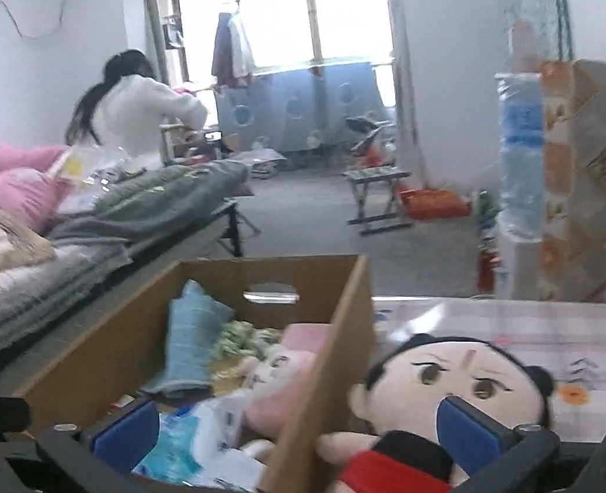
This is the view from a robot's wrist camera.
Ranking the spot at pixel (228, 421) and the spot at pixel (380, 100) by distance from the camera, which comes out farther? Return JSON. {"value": "spot at pixel (380, 100)"}
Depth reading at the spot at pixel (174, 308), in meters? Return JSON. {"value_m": 0.55}
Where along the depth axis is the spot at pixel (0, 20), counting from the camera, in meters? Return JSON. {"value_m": 2.22}
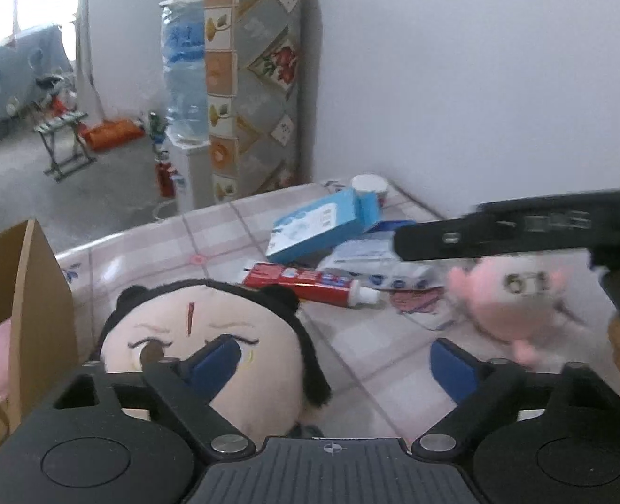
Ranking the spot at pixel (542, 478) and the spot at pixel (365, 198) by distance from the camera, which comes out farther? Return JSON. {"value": "spot at pixel (365, 198)"}
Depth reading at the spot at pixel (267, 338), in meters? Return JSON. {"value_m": 0.20}
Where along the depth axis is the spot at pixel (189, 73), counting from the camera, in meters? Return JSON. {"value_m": 0.80}
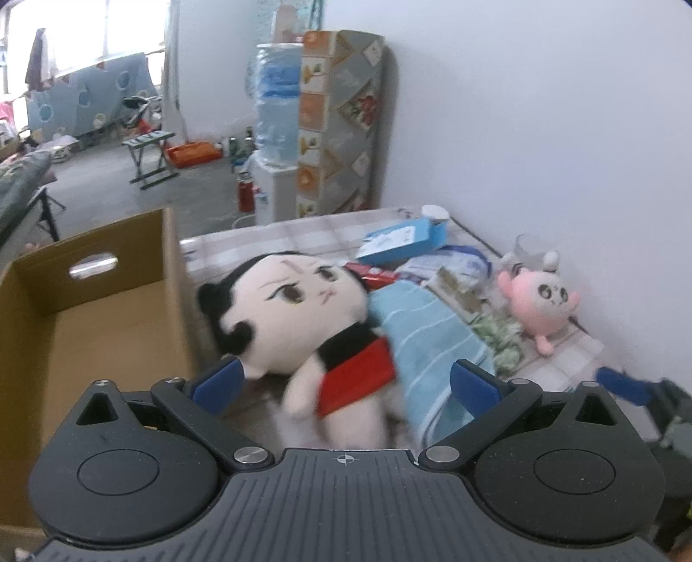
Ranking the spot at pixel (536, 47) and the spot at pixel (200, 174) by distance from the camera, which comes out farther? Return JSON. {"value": "spot at pixel (200, 174)"}
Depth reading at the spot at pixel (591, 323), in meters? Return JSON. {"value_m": 0.39}
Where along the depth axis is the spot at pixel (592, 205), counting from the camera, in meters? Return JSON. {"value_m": 0.36}
